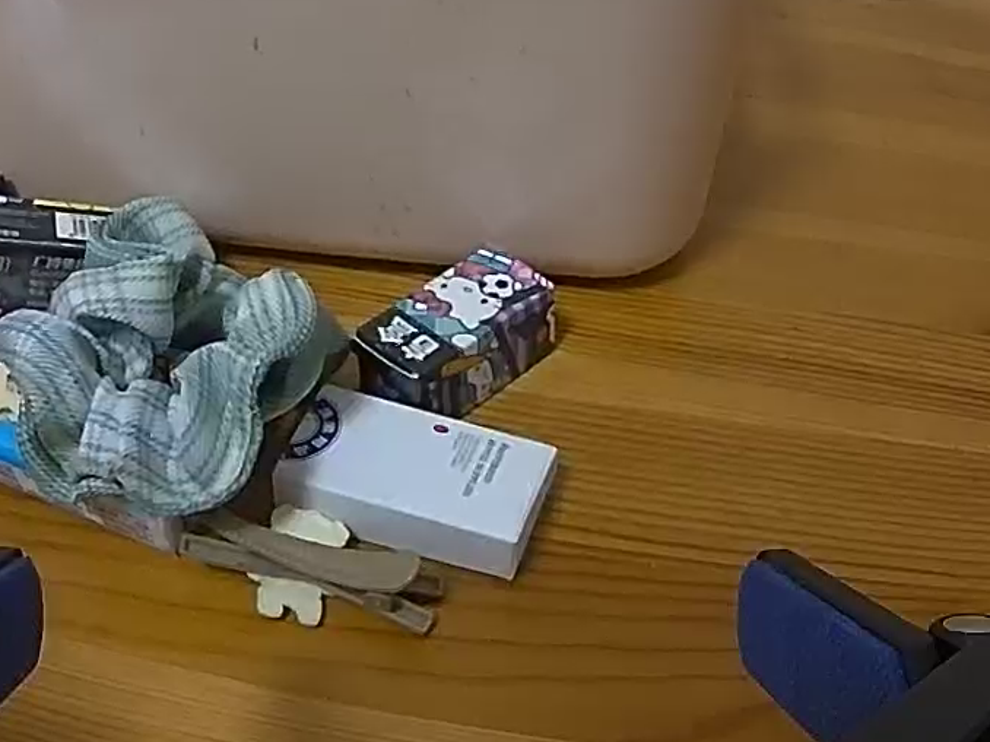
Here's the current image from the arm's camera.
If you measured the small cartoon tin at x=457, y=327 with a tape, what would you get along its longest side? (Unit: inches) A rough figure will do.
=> 2 in
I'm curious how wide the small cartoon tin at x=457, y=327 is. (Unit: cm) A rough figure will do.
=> 3 cm
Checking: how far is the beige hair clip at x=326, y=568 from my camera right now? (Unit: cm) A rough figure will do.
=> 23 cm
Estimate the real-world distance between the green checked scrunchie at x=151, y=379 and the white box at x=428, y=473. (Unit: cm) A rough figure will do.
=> 7 cm
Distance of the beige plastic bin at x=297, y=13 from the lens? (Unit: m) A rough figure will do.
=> 0.26 m
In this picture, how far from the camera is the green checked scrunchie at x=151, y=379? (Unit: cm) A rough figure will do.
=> 24 cm
